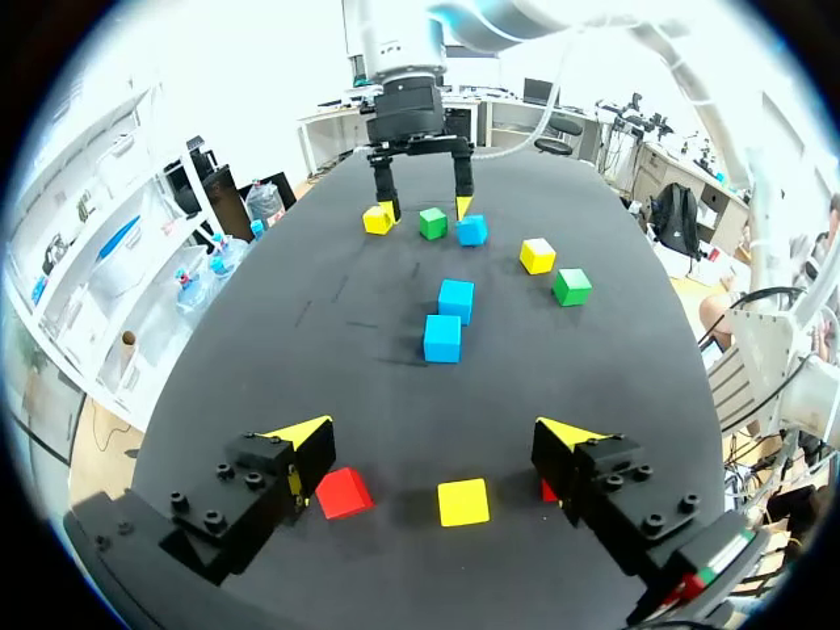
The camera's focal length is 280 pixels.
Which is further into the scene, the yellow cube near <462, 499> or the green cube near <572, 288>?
green cube

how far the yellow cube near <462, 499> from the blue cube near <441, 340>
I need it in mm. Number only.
125

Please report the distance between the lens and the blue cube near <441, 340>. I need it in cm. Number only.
22.6

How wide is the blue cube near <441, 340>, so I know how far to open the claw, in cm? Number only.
2.9

